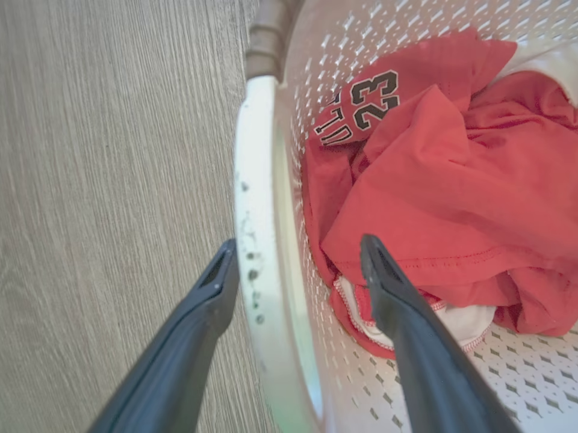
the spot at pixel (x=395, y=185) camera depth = 157 millimetres.
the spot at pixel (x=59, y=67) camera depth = 229 millimetres.
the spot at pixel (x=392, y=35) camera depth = 149 millimetres.
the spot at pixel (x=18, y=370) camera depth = 256 millimetres.
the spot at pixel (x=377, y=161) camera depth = 157 millimetres.
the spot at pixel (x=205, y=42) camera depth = 227 millimetres.
